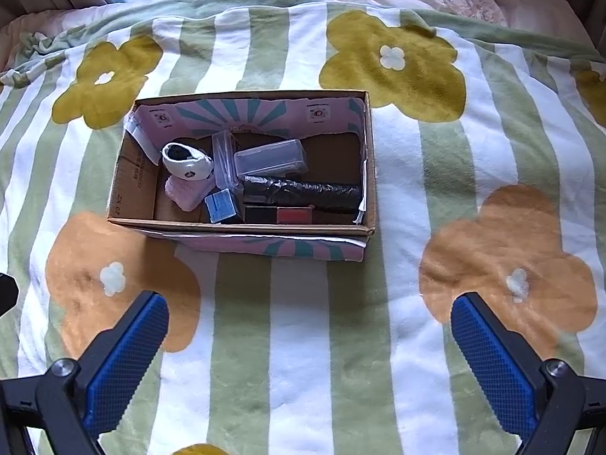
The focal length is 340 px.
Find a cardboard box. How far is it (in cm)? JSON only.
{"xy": [329, 120], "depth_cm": 43.3}
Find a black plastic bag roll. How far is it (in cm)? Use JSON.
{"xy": [259, 189], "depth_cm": 40.9}
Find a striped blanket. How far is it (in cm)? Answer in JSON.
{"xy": [308, 397], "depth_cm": 34.1}
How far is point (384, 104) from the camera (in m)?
0.481
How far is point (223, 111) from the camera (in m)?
0.428
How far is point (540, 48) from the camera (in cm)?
54.9
